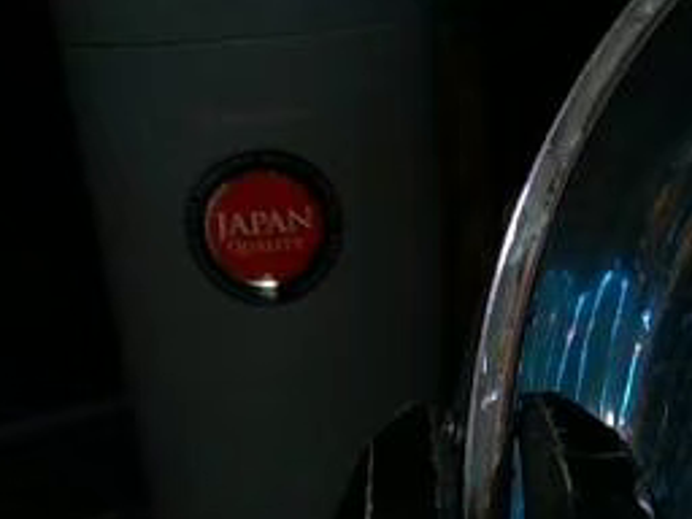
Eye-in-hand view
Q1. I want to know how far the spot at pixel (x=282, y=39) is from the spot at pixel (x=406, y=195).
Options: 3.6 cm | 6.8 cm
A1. 6.8 cm

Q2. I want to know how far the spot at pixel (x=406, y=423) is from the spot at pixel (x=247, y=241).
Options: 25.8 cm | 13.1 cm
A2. 25.8 cm

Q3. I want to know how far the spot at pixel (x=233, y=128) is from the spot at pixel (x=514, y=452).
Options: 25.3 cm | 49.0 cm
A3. 25.3 cm

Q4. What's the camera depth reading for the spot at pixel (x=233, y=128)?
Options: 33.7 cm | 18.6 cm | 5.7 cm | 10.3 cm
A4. 33.7 cm

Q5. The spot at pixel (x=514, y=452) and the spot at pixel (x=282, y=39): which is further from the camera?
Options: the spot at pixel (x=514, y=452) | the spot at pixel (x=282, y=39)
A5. the spot at pixel (x=282, y=39)

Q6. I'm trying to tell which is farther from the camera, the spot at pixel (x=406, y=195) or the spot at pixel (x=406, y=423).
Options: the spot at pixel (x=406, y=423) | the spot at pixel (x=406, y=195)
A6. the spot at pixel (x=406, y=195)

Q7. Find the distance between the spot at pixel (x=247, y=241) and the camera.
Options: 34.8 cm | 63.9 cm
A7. 34.8 cm

